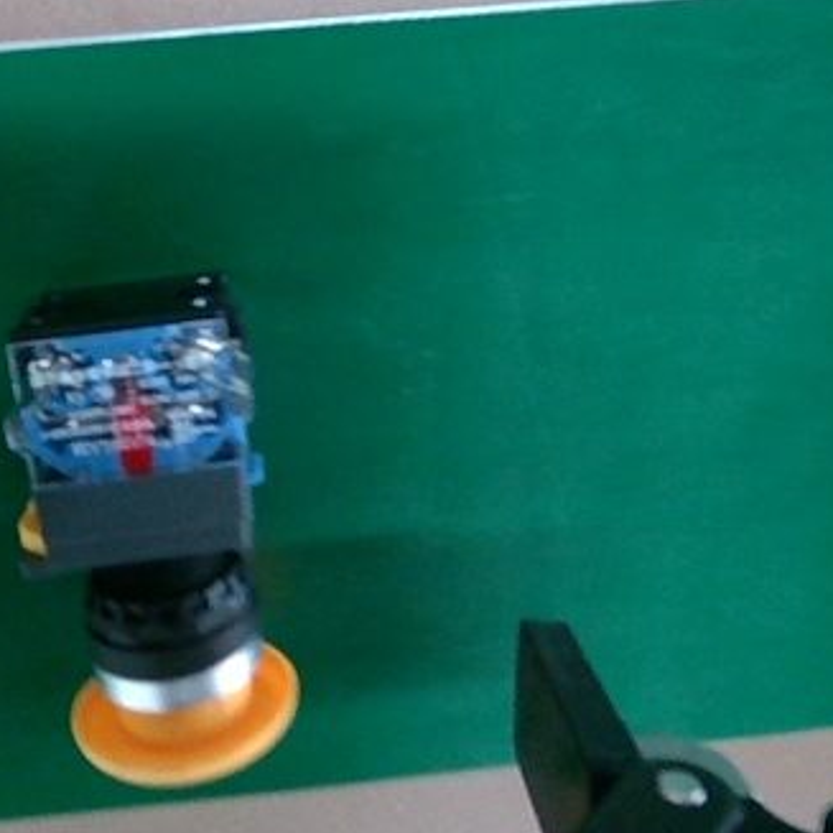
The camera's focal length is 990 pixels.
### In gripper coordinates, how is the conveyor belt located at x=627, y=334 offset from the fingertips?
0.070 m right; 0.049 m up; 0.021 m forward

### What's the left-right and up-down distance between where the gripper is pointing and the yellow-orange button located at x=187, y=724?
0.008 m left; 0.011 m down

